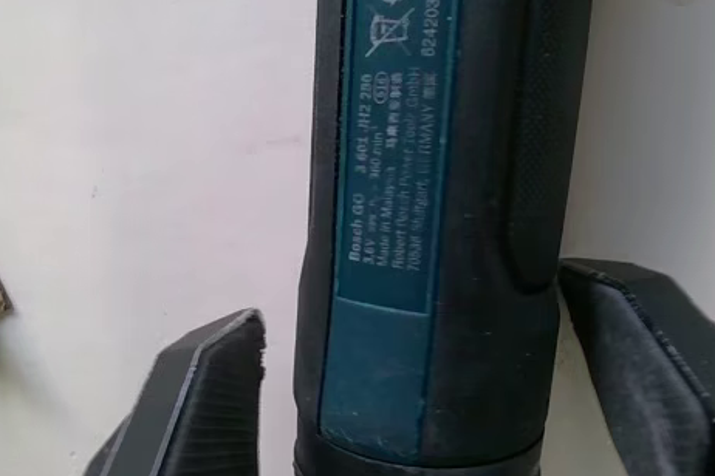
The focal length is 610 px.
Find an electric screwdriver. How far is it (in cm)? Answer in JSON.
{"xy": [452, 8], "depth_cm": 6.7}
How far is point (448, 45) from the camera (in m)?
0.068
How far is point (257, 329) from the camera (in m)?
0.101
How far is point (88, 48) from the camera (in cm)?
10.8
